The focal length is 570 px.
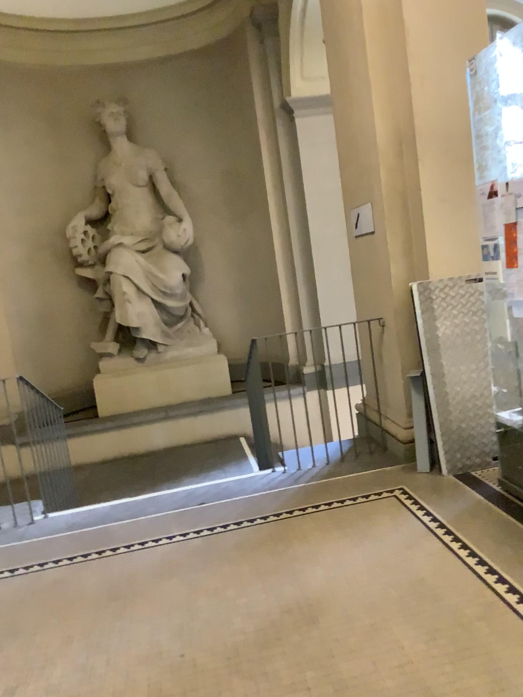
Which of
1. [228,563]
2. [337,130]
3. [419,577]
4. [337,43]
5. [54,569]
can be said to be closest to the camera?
[419,577]

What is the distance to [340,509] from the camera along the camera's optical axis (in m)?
3.39

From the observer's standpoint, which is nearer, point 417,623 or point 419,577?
point 417,623

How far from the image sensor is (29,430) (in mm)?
3875

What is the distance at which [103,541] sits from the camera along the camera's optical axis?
133 inches

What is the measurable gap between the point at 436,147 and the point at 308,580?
2727 mm

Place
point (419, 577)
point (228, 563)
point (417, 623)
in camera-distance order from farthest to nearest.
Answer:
point (228, 563) → point (419, 577) → point (417, 623)

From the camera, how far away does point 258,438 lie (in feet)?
13.9

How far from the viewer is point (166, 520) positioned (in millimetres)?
3562

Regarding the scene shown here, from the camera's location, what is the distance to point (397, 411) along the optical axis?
4176 millimetres

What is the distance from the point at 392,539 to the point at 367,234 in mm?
2216

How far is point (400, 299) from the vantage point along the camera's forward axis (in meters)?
3.92

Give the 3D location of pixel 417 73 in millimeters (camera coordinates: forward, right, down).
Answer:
(3596, 967, -1711)

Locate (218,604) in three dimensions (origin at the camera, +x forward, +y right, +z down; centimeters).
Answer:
(260, -20, 117)

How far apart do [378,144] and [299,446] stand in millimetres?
2181

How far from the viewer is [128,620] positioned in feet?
8.43

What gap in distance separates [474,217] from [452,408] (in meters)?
1.20

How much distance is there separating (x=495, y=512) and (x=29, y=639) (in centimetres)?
238

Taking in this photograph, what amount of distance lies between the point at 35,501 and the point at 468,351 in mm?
3083

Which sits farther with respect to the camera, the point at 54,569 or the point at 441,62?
the point at 441,62

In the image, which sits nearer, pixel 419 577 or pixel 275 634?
pixel 275 634

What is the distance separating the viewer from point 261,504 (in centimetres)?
361

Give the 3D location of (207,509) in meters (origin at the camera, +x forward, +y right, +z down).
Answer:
(3.64, -0.35, 1.03)
